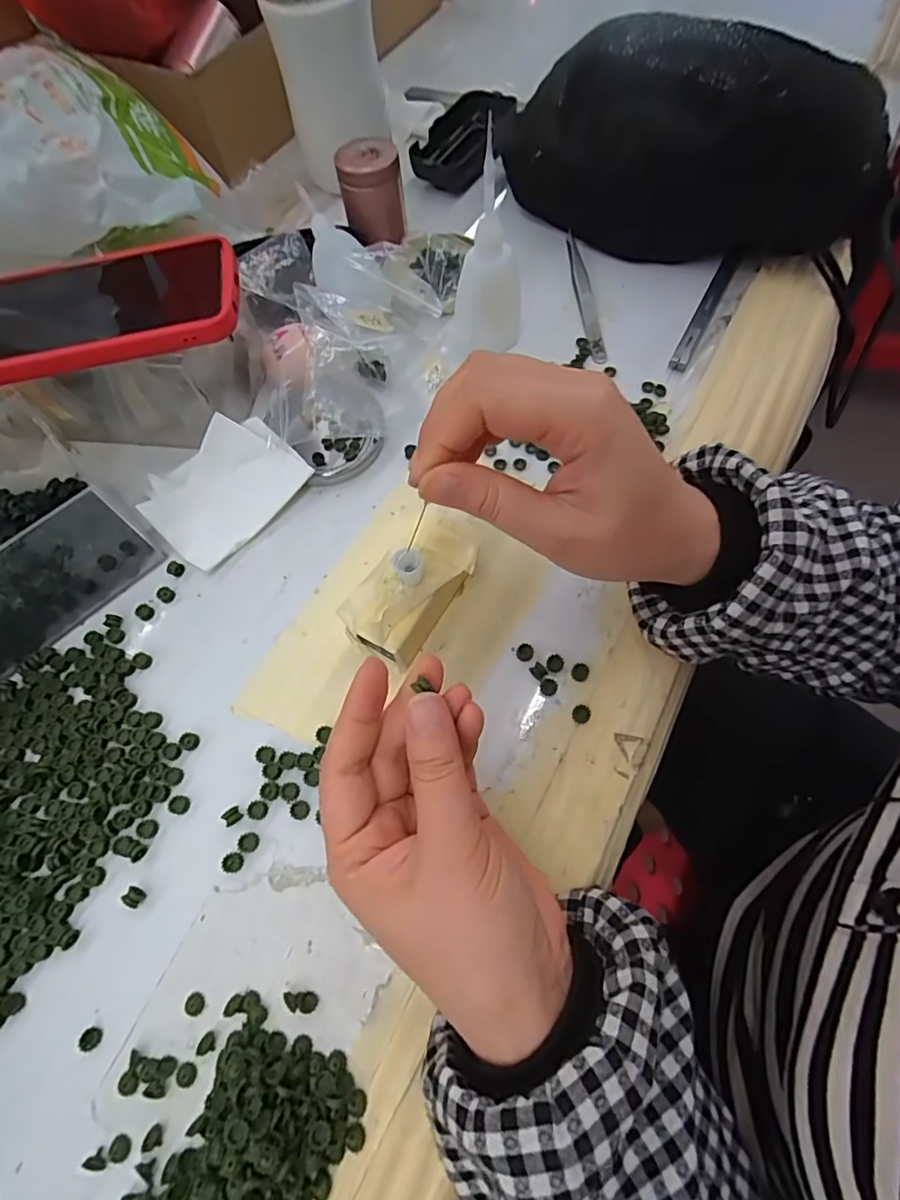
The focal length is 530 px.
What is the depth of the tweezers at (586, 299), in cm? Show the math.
Edge pixels: (570, 233), (601, 365)
True size across the view ≈ 9.7 cm
Size in pixels = √((601 - 570)² + (365 - 233)²) = 136 px
Depth = focal length · true size / size in pixels = 530 · 9.7 / 136 = 37.8 cm
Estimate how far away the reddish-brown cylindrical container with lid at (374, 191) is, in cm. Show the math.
Edge pixels: (364, 138), (376, 243)
True size across the view ≈ 7.8 cm
Size in pixels = √((376 - 364)² + (243 - 138)²) = 106 px
Depth = focal length · true size / size in pixels = 530 · 7.8 / 106 = 39.0 cm
